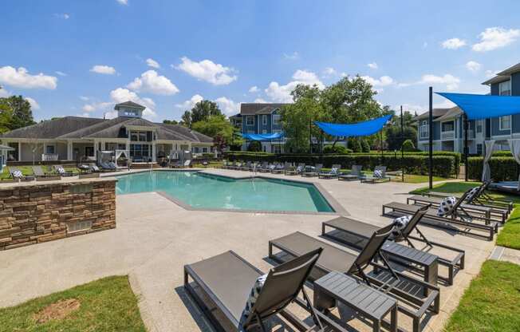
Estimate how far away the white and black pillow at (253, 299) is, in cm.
193.0
